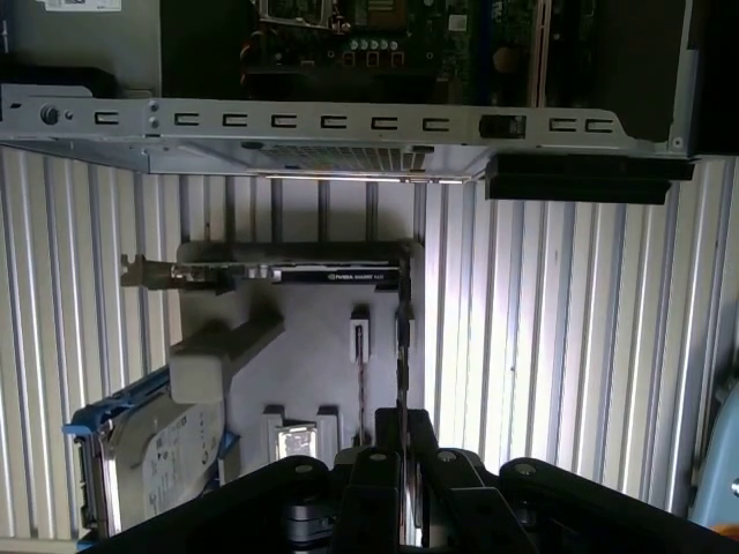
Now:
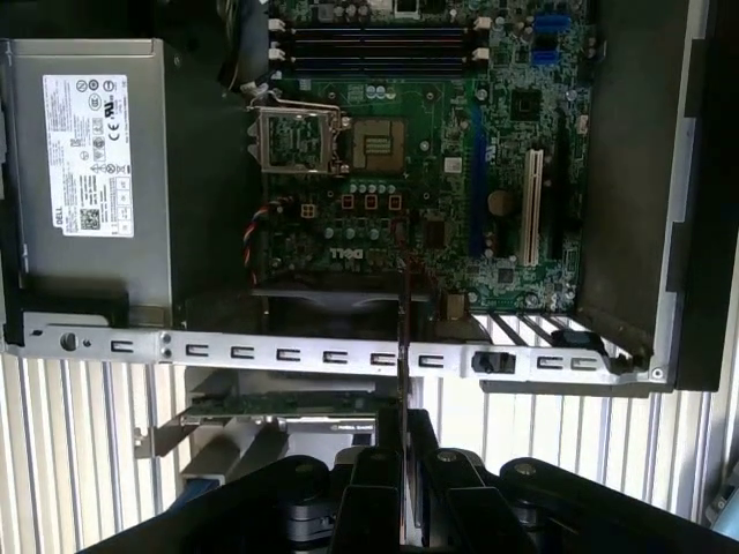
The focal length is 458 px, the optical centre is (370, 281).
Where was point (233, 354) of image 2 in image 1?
[225, 123]
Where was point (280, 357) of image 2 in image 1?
[274, 124]
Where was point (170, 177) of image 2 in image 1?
out of view
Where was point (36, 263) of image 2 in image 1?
[17, 42]
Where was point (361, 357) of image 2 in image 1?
[362, 121]
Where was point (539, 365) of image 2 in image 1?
[551, 128]
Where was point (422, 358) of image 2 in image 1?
[426, 121]
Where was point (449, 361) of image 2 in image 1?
[455, 125]
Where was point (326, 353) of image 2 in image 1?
[324, 118]
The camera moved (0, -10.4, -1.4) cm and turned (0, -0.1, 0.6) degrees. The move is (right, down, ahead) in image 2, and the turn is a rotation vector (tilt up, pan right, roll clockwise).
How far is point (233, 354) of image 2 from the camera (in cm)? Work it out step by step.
Match in image 1: (225, 123)
Lens distortion: small
With the camera's turn undone = (225, 123) rotated by (0, 0.1, -0.6) degrees = (224, 125)
Disparity in y = 125 - 354 = -229 px
Pixels from centre = 125 - 281 = -156 px
Depth = (focal length × move down - pixels from centre × move ahead) / disparity = (458 × (-10.4) - (-156) × (-1.4)) / (-229) = (-4763.2 - 218.4) / (-229) = -4981.6 / (-229) = 21.8 cm
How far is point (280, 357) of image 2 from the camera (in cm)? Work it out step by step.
Match in image 1: (274, 124)
Lens distortion: small
With the camera's turn undone = (274, 124) rotated by (0, 0.1, -0.6) degrees = (273, 125)
Disparity in y = 125 - 357 = -232 px
Pixels from centre = 125 - 281 = -156 px
Depth = (focal length × move down - pixels from centre × move ahead) / disparity = (458 × (-10.4) - (-156) × (-1.4)) / (-232) = (-4763.2 - 218.4) / (-232) = -4981.6 / (-232) = 21.5 cm
